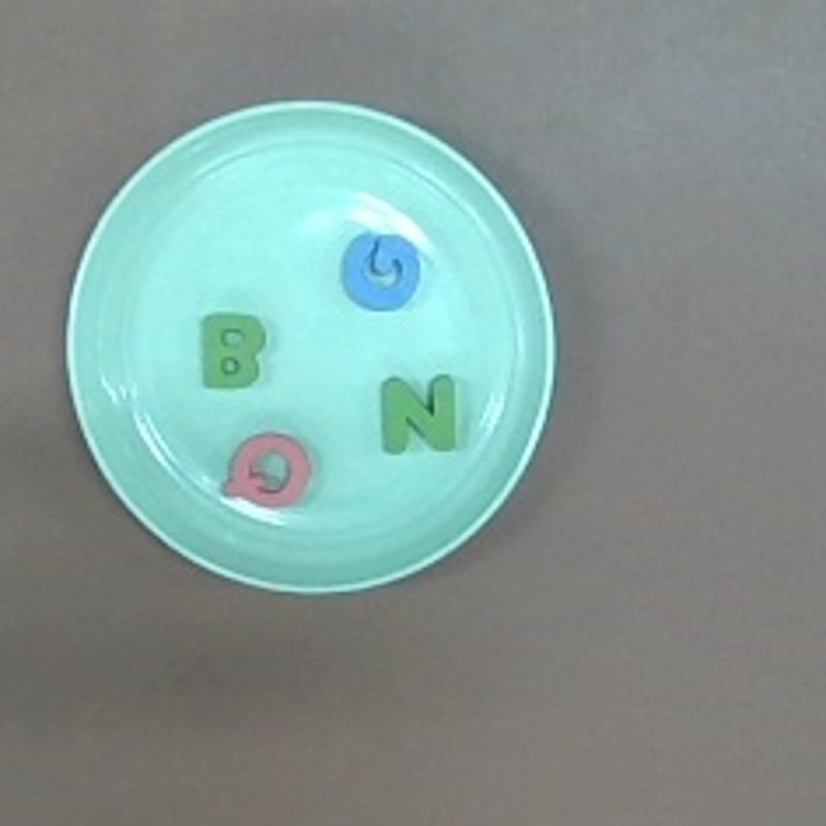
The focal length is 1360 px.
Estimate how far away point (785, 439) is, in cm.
57.9
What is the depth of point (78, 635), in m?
0.609
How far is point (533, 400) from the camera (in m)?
0.557
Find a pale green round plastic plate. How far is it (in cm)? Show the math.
Location: (309, 348)
Opposite edges: (309, 103), (309, 589)
Size in pixels = 589 - 103 = 486 px
Actual size: about 19.8 cm
Distance = focal length * actual size / size in pixels = 1360 * 19.8 / 486 = 55.4 cm
